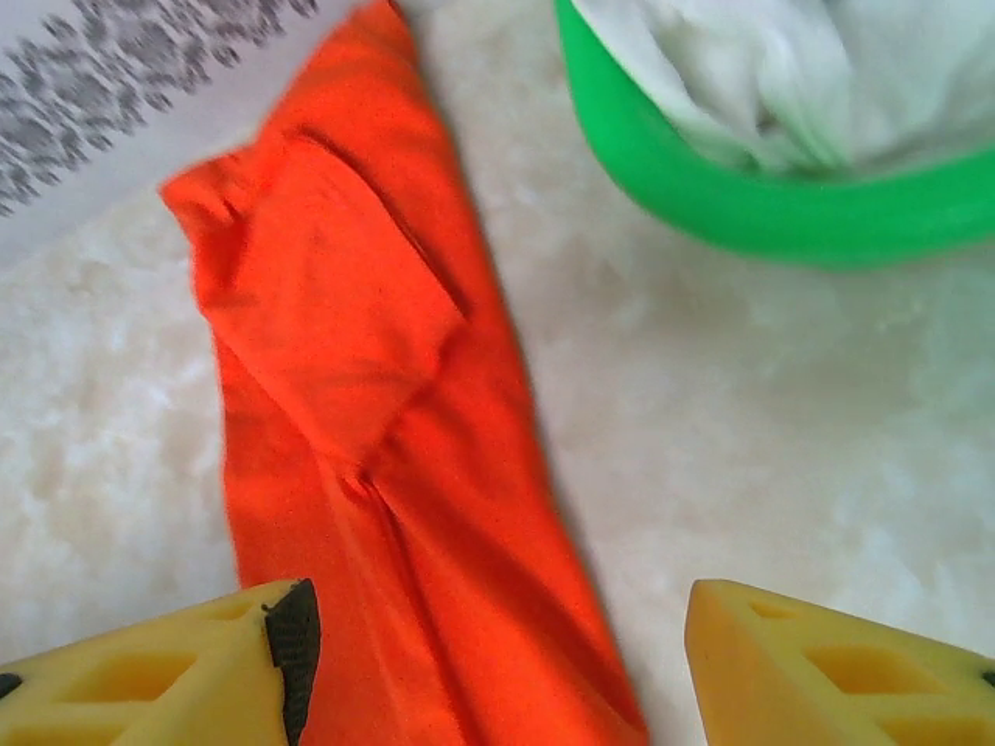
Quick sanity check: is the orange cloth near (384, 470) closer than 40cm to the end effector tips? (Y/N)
Y.
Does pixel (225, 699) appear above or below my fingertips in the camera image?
Below.
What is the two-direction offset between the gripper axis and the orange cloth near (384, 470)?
Left: 4.6cm and down: 7.0cm.
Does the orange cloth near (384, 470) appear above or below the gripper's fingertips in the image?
Above.
